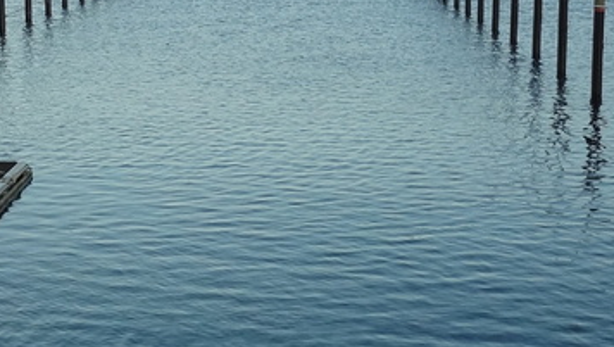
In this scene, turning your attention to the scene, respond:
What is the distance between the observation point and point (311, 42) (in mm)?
55211

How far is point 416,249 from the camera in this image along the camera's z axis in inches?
815

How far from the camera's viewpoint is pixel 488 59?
4810 cm

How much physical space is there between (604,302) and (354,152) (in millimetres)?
11416

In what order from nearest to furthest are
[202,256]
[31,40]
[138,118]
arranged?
[202,256] < [138,118] < [31,40]

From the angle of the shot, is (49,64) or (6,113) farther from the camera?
(49,64)

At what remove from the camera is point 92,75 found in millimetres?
42881

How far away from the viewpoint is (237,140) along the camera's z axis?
3052 centimetres

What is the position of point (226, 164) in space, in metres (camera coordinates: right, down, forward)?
(-1.56, -0.17, 27.55)

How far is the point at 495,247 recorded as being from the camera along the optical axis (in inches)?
828

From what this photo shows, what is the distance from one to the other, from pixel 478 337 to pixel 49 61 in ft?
107

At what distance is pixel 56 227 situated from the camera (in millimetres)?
21995

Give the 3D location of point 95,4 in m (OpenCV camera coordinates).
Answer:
(-11.14, -8.91, 74.50)

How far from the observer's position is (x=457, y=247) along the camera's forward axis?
20919 mm

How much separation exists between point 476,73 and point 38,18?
28268 millimetres

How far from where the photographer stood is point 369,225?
22.2m

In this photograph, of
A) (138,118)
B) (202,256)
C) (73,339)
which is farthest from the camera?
(138,118)

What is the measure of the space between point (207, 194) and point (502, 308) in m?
8.12

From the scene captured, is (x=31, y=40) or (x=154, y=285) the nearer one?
(x=154, y=285)

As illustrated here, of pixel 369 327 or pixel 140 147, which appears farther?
pixel 140 147

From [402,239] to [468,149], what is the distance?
29.3 ft

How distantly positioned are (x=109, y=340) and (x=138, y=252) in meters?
4.31

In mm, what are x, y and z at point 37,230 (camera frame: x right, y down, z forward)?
(-4137, 872, 21757)
